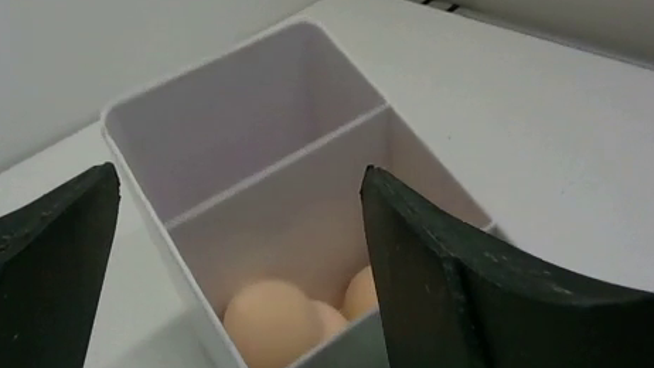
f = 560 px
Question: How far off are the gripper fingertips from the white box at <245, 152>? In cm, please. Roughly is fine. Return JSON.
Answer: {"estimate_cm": 8}

